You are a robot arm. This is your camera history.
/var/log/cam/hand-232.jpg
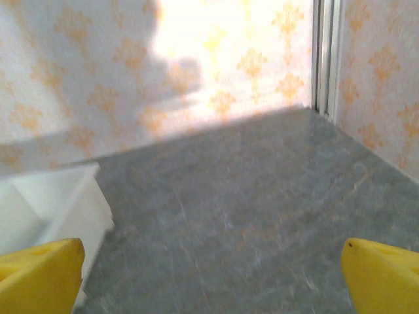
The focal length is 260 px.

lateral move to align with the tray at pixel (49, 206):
left by 208 millimetres
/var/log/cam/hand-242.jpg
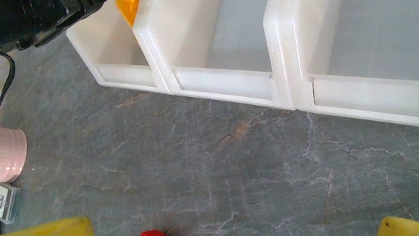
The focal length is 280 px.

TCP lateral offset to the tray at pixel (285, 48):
right by 30 millimetres
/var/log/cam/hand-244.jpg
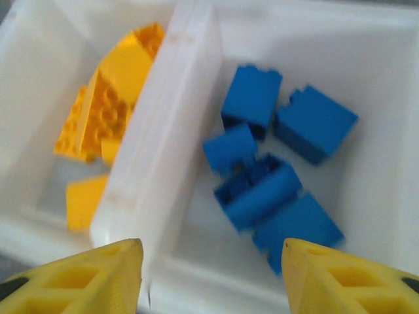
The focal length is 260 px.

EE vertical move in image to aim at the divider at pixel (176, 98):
up
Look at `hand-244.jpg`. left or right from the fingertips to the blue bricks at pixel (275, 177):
right
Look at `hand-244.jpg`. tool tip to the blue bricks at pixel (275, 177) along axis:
57 millimetres
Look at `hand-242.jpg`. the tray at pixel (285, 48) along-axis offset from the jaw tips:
100 millimetres
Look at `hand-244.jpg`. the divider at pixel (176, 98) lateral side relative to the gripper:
left
